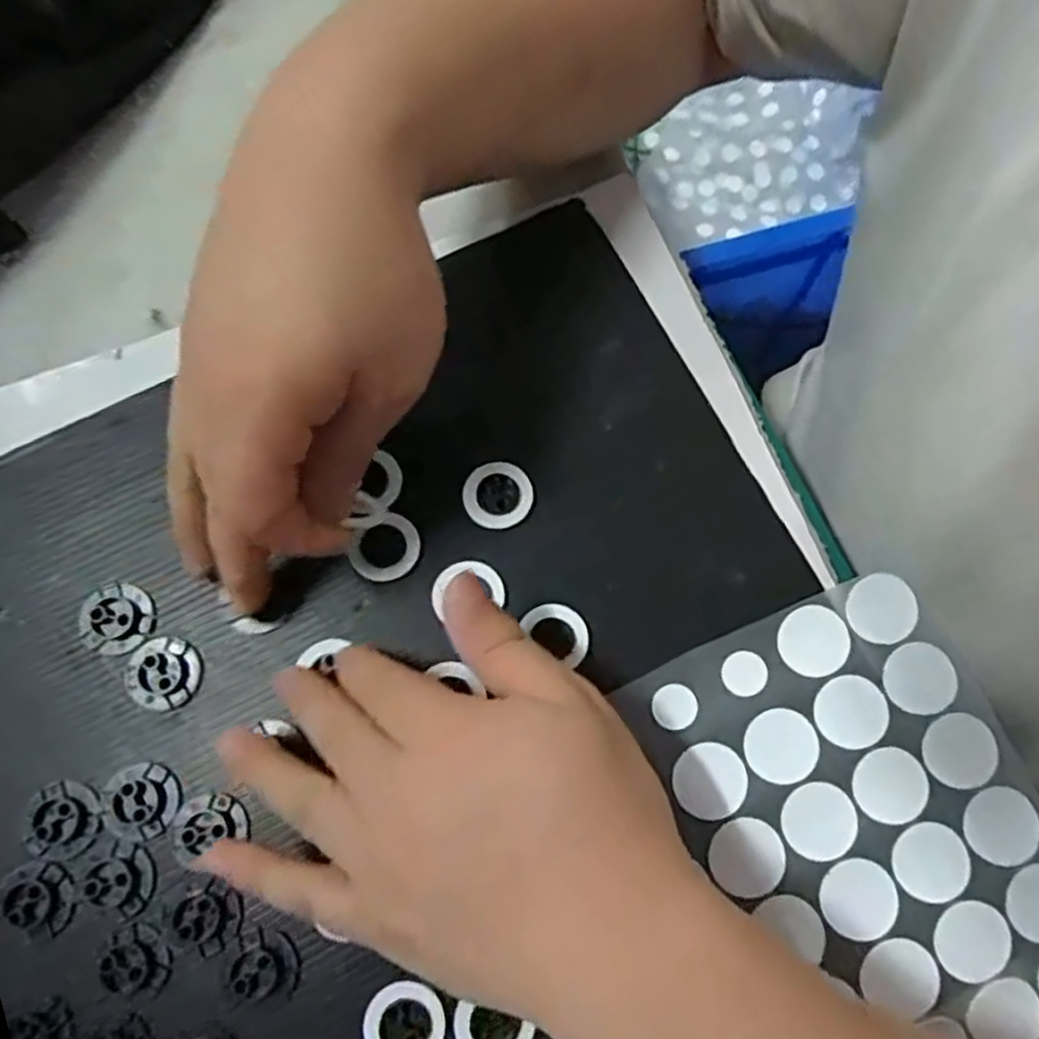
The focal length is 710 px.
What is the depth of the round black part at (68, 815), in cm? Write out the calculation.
Opposite edges: (26, 819), (102, 819)
Real size ~ 2.8 cm
Apparent size = 102 - 26 = 76 px
Depth = focal length * real size / apparent size = 710 * 2.8 / 76 = 26.2 cm
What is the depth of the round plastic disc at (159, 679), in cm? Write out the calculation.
Opposite edges: (125, 674), (203, 674)
Real size ~ 3.1 cm
Apparent size = 203 - 125 = 78 px
Depth = focal length * real size / apparent size = 710 * 3.1 / 78 = 28.2 cm
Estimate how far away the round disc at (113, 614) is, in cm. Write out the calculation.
Opposite edges: (78, 619), (156, 619)
Real size ~ 3.1 cm
Apparent size = 156 - 78 = 78 px
Depth = focal length * real size / apparent size = 710 * 3.1 / 78 = 28.2 cm
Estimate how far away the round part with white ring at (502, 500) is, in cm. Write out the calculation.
Opposite edges: (461, 497), (535, 497)
Real size ~ 3.1 cm
Apparent size = 535 - 461 = 74 px
Depth = focal length * real size / apparent size = 710 * 3.1 / 74 = 29.7 cm
